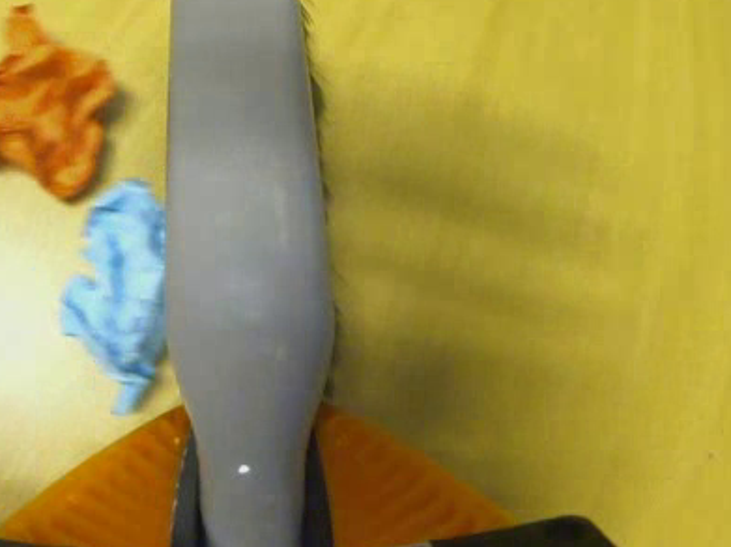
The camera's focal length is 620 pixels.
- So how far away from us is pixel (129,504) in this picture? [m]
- Approximately 0.099 m.
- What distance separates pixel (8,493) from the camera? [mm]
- Depth: 165 mm.
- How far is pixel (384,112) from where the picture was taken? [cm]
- About 21.7 cm from the camera.
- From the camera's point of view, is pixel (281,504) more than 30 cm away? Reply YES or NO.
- NO
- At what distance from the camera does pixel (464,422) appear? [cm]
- 22.2 cm or so.
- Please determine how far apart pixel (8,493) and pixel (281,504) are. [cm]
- About 12.1 cm, straight-line.
